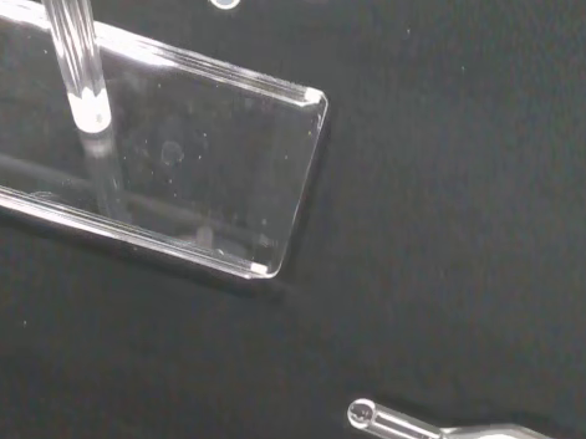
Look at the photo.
What's the distance from my viewpoint to the spot at pixel (203, 24)? Report lengths in centimeters.
Answer: 37
The spot at pixel (102, 178) from the spot at pixel (315, 404), distance? Report lengths in centimeters.
Answer: 13
camera to the spot at pixel (60, 100) distance pls
Report lengths in centimeters.
Answer: 35
How far is the spot at pixel (397, 226) to the spot at pixel (161, 34)? Report lengths in centimeters.
Answer: 15
Say the depth of the spot at pixel (350, 312). Report lengths in centimeters.
Answer: 33
How far from the camera would you say the spot at pixel (315, 404) is? Report lengths in centimeters.
Answer: 31
Compute the norm of the vector from the spot at pixel (60, 100) to the spot at pixel (350, 312). Report lengths in centimeters.
Answer: 16
How far does the spot at pixel (397, 226) lie from the point of view of this shot? Report lengths in centimeters.
Answer: 35
